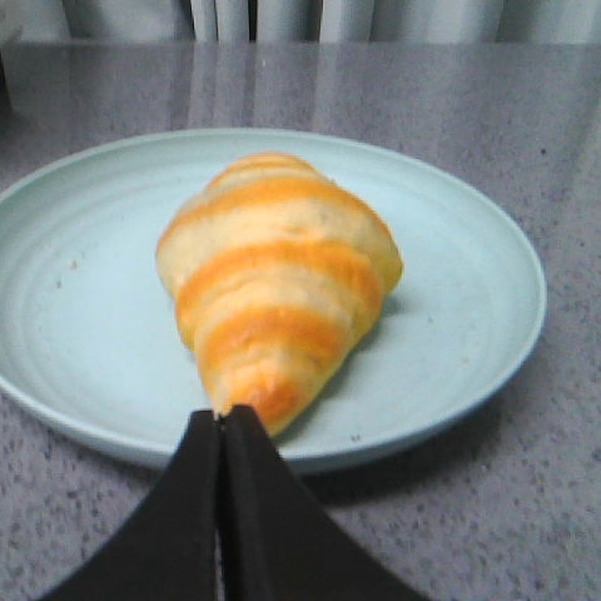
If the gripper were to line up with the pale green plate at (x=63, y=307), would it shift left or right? Left, that's it.
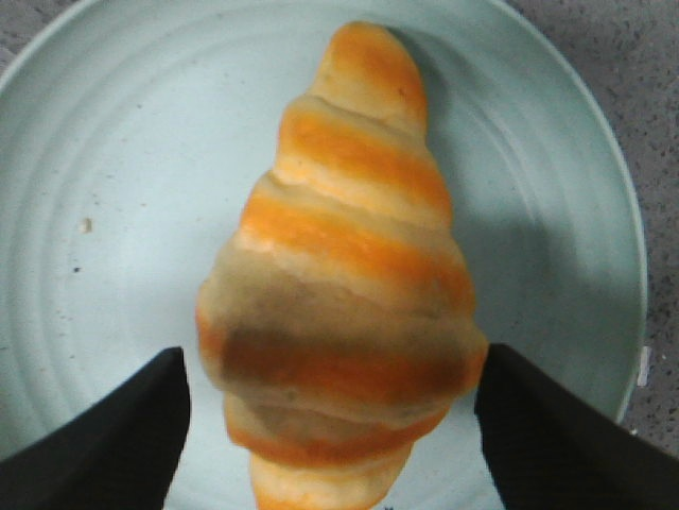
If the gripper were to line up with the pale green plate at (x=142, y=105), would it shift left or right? Left, that's it.
